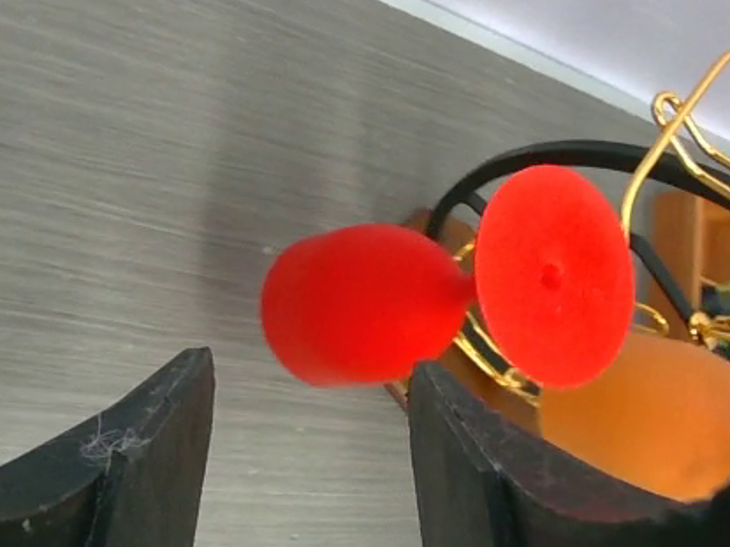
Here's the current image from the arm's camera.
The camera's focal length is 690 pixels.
<question>How much more distant from the viewpoint is the spot at [226, 94] than the spot at [32, 175]? A rough figure will do.</question>
<answer>I'd say 7 cm.</answer>
<question>How much more distant from the viewpoint is the spot at [190, 85] than the spot at [178, 502]? A rough figure will do.</question>
<answer>I'd say 34 cm.</answer>
<question>How much more distant from the viewpoint is the spot at [266, 243] than the spot at [90, 468]? A rough figure will do.</question>
<answer>I'd say 39 cm.</answer>
<question>15 cm: is the spot at [51, 496] farther than that from the camera?</question>
<answer>no</answer>
